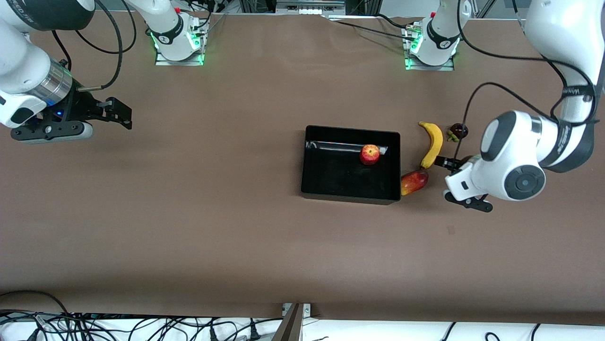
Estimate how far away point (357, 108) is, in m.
1.19
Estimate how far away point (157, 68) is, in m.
1.26
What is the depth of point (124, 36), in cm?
129.9
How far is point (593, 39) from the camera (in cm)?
55.6
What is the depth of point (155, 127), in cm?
116.6
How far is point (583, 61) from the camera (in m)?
0.57
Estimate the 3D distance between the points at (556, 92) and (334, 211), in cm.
100.9
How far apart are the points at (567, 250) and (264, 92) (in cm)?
119.5
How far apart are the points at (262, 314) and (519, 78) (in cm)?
131.8
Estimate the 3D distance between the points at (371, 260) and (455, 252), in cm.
28.1
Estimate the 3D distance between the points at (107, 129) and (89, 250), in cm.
44.7
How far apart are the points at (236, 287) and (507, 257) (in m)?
0.90
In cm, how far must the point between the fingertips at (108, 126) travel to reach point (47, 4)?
31.7
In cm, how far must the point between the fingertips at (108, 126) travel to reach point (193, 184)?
41.9
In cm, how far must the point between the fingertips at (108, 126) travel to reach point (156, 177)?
42.0
